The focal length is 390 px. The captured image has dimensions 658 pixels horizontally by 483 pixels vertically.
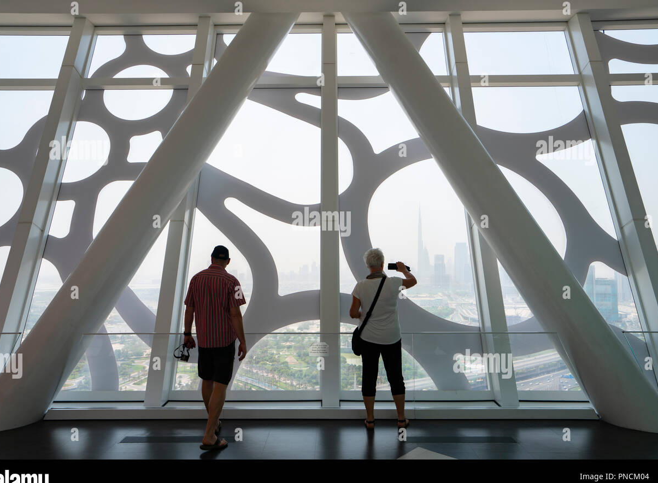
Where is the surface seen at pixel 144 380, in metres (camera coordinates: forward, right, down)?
(4.81, -2.31, 1.73)

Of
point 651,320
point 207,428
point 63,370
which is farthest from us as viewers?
point 651,320

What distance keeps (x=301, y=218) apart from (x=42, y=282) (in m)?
4.04

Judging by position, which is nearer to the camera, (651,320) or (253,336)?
(253,336)

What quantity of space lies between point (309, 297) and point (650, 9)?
25.0 feet

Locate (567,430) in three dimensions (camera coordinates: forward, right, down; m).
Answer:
(4.02, 2.43, 1.93)

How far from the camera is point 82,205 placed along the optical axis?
6.15m

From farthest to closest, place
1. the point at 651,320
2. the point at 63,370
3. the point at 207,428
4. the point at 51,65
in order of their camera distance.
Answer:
the point at 51,65 > the point at 651,320 > the point at 63,370 > the point at 207,428

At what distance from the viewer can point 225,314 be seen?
3.70m

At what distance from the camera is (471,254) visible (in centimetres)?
612

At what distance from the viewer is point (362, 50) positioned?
277 inches

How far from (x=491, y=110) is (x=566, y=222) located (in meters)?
2.23

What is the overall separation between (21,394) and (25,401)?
0.09 metres

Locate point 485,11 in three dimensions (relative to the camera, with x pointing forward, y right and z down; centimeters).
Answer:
(687, 270, -397)

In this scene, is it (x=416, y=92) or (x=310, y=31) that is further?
(x=310, y=31)

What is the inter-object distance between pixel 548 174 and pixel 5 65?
9458mm

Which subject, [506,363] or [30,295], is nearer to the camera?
[506,363]

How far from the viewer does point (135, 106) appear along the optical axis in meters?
6.63

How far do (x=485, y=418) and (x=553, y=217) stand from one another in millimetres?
3534

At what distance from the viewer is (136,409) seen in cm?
446

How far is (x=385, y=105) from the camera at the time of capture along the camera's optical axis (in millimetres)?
6734

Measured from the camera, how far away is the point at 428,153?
6.52 meters

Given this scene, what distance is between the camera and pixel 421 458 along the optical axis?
3.25 m
